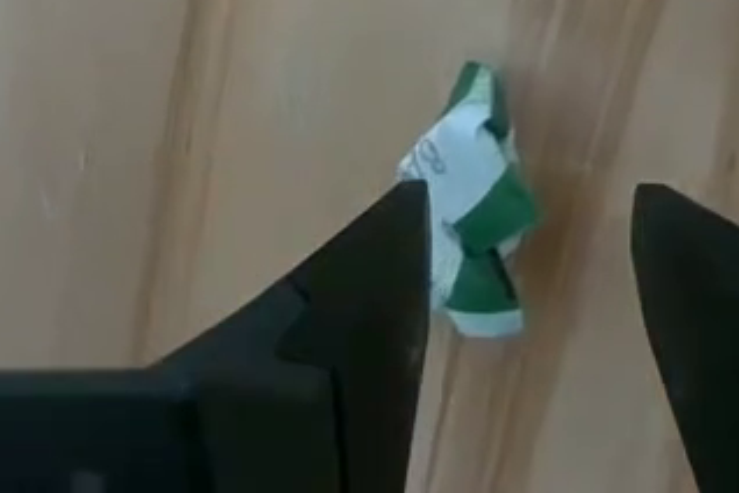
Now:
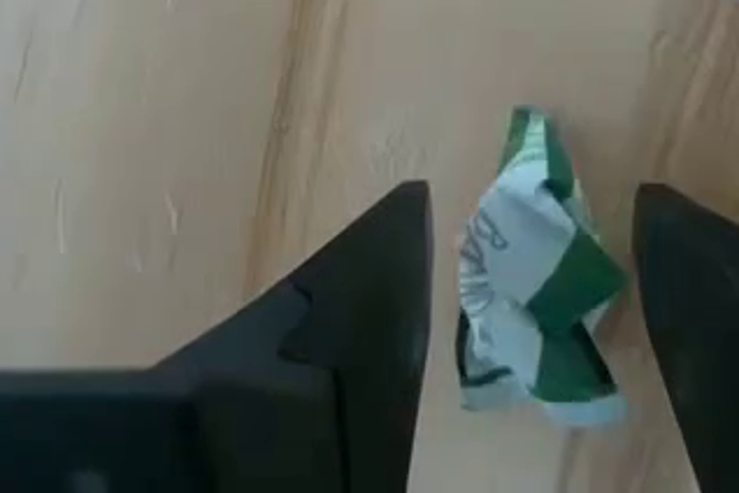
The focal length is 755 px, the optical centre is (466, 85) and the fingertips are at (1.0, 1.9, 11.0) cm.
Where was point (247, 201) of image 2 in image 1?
[154, 142]
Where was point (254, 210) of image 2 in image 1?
[161, 148]
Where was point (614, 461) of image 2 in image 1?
[489, 366]
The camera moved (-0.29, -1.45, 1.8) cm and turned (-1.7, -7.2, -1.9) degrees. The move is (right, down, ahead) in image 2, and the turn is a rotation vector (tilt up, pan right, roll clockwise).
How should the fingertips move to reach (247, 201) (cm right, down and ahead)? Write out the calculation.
Same point in image 1: (154, 142)
Lens distortion: small
With the camera's turn undone = (154, 142) rotated by (1.7, 7.2, 1.9) degrees = (259, 109)
Parallax in y = 109 - 201 = -92 px
Pixels from centre = 109 - 85 = 24 px
Depth = (focal length · move down - pixels from centre · move ahead) / parallax = (755 · (-1.45) - 24 · 1.8) / (-92) = (-1094.75 - 43.2) / (-92) = -1137.95 / (-92) = 12.4 cm
Right of the camera = (x - centre x) · depth / focal length = (247 - 466) · 12.4 / 755 = -3.6 cm
Down from the camera = (y - centre y) · depth / focal length = (201 - 85) · 12.4 / 755 = 1.9 cm
From the fingertips = (right, down, depth) - fingertips = (-3.6, 1.9, 12.4) - (1.0, 1.9, 11.0) = (-4.6, 0.0, 1.4) cm
Between the fingers? maybe
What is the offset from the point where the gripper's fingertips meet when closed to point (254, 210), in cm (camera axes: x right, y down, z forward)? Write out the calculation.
Same point in image 1: (161, 148)
Lens distortion: small
With the camera's turn undone = (161, 148) rotated by (1.7, 7.2, 1.9) degrees = (266, 115)
Parallax in y = 115 - 210 = -95 px
Pixels from centre = 115 - 85 = 30 px
Depth = (focal length · move down - pixels from centre · move ahead) / parallax = (755 · (-1.45) - 30 · 1.8) / (-95) = (-1094.75 - 54) / (-95) = -1148.75 / (-95) = 12.1 cm
Right of the camera = (x - centre x) · depth / focal length = (254 - 466) · 12.1 / 755 = -3.4 cm
Down from the camera = (y - centre y) · depth / focal length = (210 - 85) · 12.1 / 755 = 2.0 cm
From the fingertips = (right, down, depth) - fingertips = (-3.4, 2.0, 12.1) - (1.0, 1.9, 11.0) = (-4.4, 0.1, 1.1) cm
Between the fingers? maybe
